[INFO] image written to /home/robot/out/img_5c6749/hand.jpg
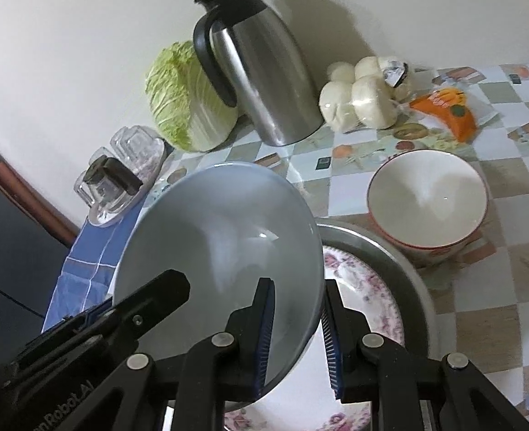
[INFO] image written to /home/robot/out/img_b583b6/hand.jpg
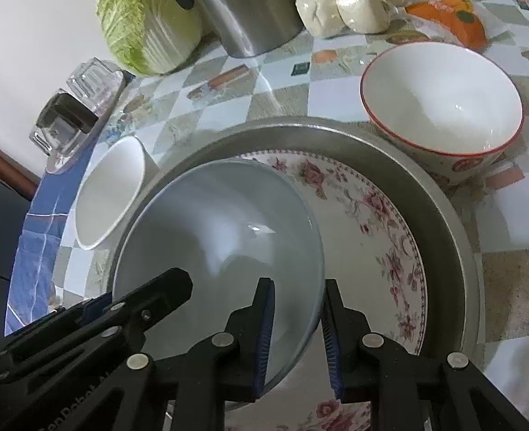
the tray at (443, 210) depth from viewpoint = 11.9 cm
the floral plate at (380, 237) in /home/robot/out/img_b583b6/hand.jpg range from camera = 14.3 cm
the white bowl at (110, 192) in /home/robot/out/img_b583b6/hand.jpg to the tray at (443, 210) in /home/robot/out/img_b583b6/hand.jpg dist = 31.5 cm
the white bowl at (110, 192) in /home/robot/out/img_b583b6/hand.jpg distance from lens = 28.7 cm
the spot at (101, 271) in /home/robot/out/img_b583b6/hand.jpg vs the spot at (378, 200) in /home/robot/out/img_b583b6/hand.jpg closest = the spot at (378, 200) in /home/robot/out/img_b583b6/hand.jpg
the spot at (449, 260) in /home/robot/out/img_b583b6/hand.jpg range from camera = 11.2 cm
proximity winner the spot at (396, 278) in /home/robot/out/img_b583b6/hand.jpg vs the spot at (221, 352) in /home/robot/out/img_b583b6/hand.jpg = the spot at (221, 352) in /home/robot/out/img_b583b6/hand.jpg
